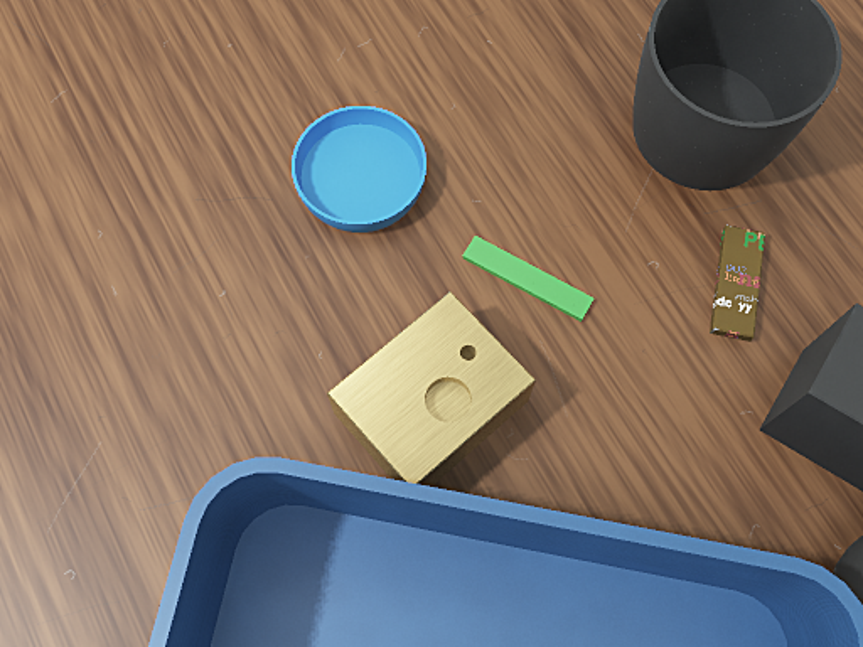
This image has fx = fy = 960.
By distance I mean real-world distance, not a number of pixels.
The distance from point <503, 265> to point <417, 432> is 10 cm.
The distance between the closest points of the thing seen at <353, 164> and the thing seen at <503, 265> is 3 cm.
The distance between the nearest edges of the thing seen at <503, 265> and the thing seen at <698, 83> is 7 cm.
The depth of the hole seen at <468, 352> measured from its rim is 1 cm.
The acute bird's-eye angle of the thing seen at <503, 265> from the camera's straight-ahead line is 60 deg.
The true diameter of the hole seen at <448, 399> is 2 cm.
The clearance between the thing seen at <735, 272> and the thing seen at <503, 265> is 5 cm.
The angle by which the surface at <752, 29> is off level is 85 deg.
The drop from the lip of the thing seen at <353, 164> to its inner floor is 1 cm.
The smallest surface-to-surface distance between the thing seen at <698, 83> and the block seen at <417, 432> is 12 cm.
